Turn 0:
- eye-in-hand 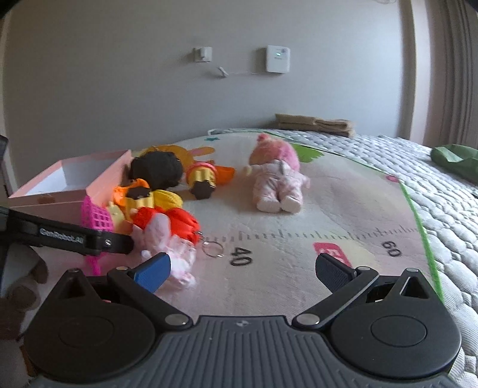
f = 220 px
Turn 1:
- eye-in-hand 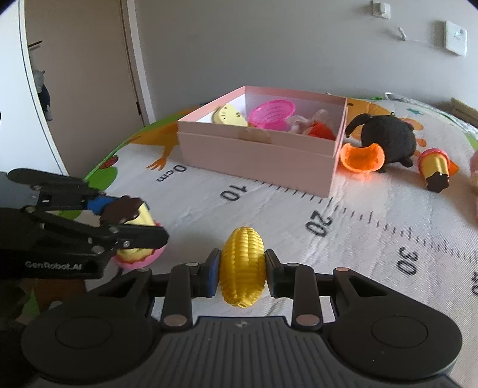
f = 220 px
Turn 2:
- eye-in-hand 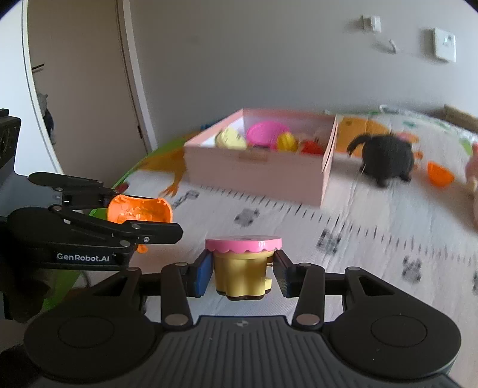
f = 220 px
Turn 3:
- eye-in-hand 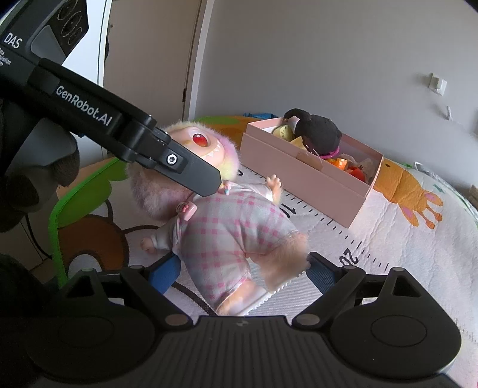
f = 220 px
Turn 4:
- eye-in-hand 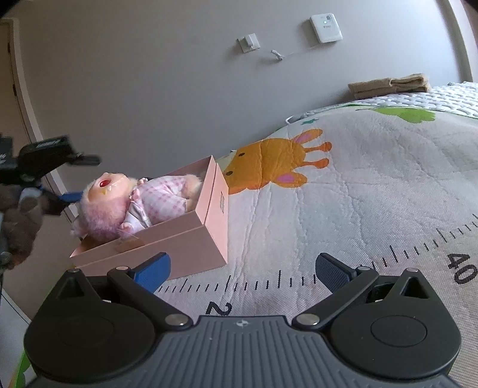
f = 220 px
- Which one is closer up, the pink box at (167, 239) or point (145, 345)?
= point (145, 345)
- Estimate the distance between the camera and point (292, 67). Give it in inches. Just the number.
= 35.4
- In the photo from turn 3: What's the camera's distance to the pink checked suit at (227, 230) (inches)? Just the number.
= 4.7
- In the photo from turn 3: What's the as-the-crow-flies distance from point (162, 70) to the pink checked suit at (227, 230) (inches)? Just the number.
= 60.2
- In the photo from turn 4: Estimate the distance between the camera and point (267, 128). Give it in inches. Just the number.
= 41.1
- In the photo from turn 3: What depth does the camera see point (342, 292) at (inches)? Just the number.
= 2.7
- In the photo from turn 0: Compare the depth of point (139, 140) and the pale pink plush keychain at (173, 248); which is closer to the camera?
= pale pink plush keychain at (173, 248)
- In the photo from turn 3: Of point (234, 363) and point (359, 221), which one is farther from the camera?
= point (359, 221)
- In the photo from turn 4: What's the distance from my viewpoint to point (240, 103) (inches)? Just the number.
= 39.0
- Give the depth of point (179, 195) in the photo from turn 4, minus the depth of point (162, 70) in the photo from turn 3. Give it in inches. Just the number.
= -38.3
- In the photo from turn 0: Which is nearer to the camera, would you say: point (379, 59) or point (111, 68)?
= point (111, 68)
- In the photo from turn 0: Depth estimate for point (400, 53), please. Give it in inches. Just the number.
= 41.6
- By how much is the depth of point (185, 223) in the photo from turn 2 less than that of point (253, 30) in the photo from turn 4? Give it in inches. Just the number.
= 21.5
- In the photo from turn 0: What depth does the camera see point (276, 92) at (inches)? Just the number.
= 43.2
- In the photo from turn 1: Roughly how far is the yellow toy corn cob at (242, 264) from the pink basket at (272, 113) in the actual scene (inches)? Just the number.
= 12.3
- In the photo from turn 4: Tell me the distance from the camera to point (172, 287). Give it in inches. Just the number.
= 8.2
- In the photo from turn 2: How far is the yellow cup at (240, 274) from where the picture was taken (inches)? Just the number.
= 4.5
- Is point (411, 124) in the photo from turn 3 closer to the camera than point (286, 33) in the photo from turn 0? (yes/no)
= yes
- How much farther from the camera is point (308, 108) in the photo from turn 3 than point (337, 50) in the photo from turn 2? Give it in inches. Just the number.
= 12.3
